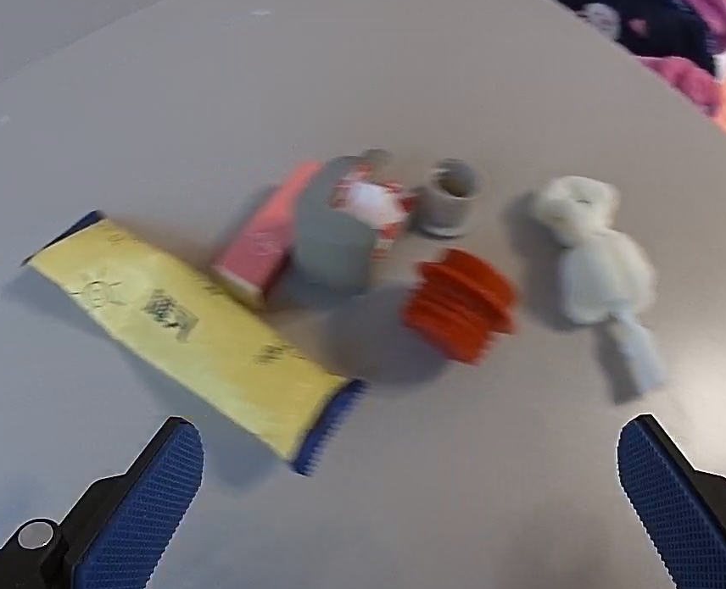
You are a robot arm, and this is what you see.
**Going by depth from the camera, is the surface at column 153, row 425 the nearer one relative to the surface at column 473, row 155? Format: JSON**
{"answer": true}

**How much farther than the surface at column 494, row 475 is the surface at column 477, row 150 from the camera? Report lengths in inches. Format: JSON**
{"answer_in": 3.0}

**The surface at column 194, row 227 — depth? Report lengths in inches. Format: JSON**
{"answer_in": 8.9}

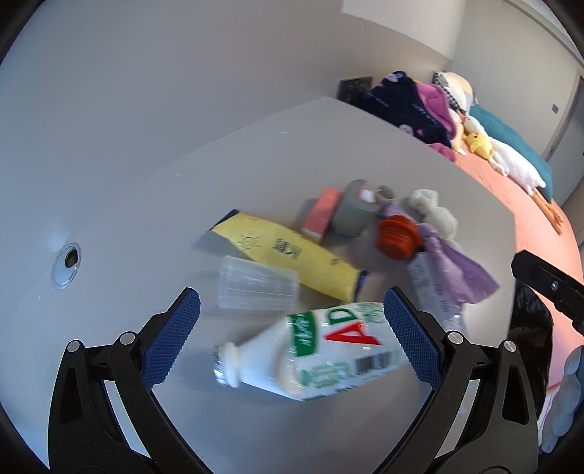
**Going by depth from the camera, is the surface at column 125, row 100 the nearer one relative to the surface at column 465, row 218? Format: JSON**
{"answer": true}

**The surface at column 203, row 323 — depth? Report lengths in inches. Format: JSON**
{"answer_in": 6.6}

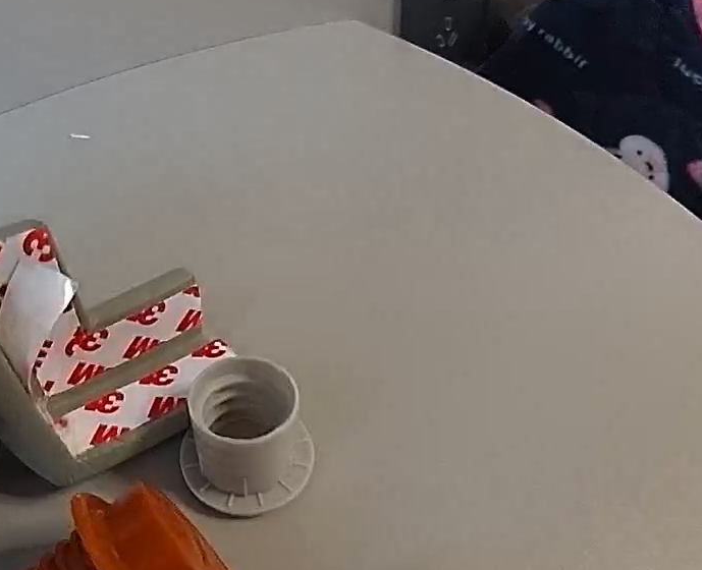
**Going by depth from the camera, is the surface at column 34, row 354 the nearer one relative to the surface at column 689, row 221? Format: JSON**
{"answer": true}

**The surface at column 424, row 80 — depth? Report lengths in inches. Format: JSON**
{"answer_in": 13.3}

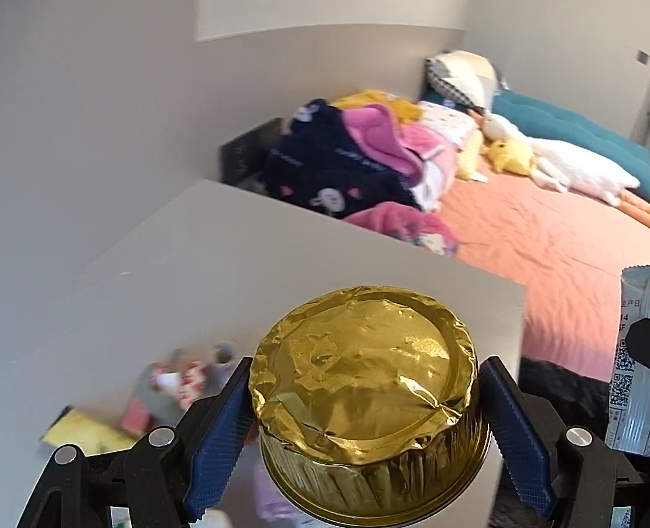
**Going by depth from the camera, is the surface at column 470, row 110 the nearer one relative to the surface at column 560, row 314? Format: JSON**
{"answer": false}

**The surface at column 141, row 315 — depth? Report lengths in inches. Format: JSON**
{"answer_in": 13.5}

